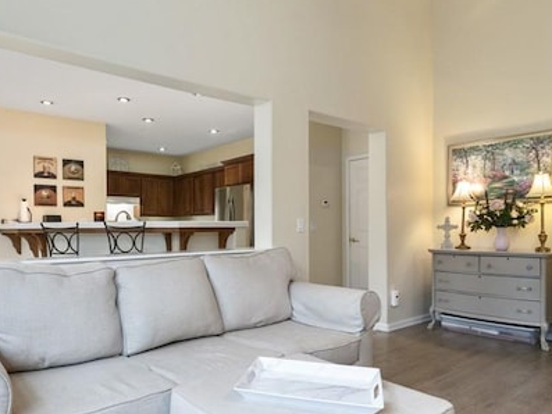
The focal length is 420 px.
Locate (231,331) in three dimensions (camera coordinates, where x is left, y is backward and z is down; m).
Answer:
(0.26, -2.39, 0.72)

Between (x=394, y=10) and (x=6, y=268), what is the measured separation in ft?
14.3

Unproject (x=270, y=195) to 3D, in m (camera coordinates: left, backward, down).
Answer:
(0.06, -3.22, -0.09)

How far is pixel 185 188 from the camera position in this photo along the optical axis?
8114 mm

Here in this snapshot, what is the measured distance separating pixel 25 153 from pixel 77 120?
2.78 ft

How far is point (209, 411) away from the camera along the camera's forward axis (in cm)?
132

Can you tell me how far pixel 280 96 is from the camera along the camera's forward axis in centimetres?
330

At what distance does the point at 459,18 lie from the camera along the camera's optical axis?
16.0ft

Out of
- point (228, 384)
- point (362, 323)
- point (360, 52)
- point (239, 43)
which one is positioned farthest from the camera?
point (360, 52)

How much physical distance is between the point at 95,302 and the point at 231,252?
1239 millimetres

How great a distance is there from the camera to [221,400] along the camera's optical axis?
139 centimetres

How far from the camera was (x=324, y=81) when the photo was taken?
3713mm

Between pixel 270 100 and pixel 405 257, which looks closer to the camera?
pixel 270 100

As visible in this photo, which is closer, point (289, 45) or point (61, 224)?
point (289, 45)

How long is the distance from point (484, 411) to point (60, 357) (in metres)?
2.33

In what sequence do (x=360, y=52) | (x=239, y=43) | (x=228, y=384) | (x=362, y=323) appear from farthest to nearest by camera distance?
(x=360, y=52) > (x=239, y=43) > (x=362, y=323) > (x=228, y=384)

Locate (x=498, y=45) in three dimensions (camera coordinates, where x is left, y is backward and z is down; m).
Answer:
(-2.22, -4.61, -1.63)

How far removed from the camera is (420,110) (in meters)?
4.88

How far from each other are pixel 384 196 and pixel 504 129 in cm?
137

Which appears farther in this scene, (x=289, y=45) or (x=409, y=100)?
(x=409, y=100)

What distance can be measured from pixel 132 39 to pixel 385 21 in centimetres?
290

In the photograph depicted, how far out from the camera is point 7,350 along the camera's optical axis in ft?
5.18

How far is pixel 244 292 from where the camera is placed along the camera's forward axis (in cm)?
248
